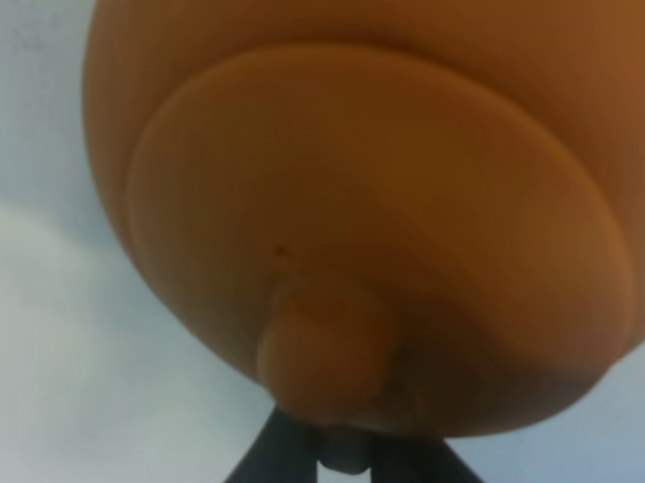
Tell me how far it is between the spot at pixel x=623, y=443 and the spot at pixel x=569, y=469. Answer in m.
~0.019 m
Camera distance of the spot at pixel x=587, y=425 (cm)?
~18.2 cm
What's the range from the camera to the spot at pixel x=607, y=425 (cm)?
~18.1 cm
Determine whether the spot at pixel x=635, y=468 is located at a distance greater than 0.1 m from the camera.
yes
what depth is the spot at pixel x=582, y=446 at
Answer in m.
~0.187 m
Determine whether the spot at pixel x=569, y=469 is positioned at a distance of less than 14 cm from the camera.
no
